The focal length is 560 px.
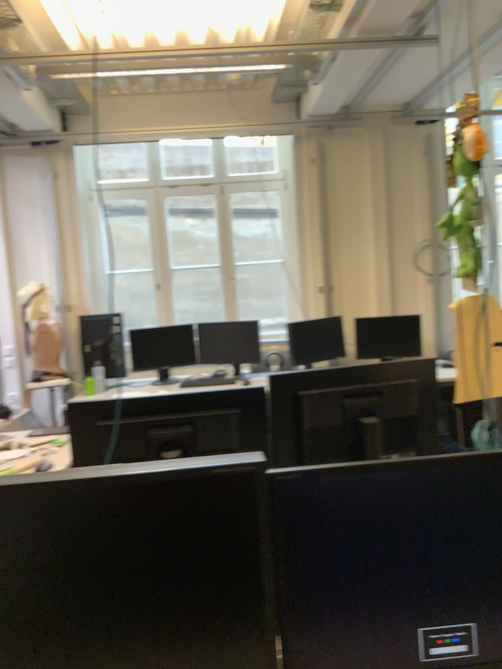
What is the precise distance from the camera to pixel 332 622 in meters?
0.92

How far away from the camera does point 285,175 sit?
195 inches

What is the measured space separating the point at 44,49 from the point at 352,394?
8.68 ft

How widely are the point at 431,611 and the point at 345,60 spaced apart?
10.8ft

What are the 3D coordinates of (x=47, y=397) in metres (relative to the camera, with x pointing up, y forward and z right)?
(-0.51, 4.45, -1.62)

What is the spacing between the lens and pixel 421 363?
5.75ft

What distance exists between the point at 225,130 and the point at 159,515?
14.1ft

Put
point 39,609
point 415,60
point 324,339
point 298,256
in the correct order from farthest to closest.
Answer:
point 298,256 → point 324,339 → point 415,60 → point 39,609

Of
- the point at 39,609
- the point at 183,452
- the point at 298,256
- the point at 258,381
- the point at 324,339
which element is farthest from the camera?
the point at 298,256

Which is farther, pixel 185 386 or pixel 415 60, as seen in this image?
pixel 415 60

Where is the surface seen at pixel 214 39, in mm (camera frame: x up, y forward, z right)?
(1640, 3148, -210)

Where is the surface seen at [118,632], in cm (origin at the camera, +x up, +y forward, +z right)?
(-45, 85, -20)

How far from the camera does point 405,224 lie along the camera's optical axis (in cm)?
499

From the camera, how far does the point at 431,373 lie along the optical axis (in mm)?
1715

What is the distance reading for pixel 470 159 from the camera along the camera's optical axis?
1529 mm

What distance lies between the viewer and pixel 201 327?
190 inches

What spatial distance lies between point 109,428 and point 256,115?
148 inches

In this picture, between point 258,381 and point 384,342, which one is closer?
point 258,381

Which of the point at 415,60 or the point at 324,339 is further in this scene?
the point at 324,339

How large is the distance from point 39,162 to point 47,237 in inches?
24.5

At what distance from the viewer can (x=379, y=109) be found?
4.86 m

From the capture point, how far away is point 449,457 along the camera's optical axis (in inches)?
36.7

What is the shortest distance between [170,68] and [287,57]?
72 centimetres
